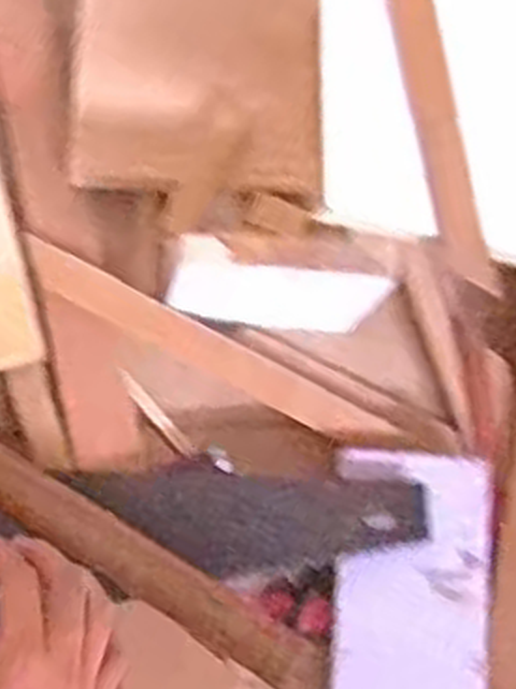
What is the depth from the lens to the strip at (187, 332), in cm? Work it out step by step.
Edge pixels: (26, 253), (390, 442)
Physical span parallel to the image plane ≈ 26.3 cm
Span in pixels = √((390 - 26)² + (442 - 253)²) = 410 px
Focal length ≈ 1120 px
Distance = focal length × physical span / span in pixels = 1120 × 26.3 / 410 = 71.8 cm
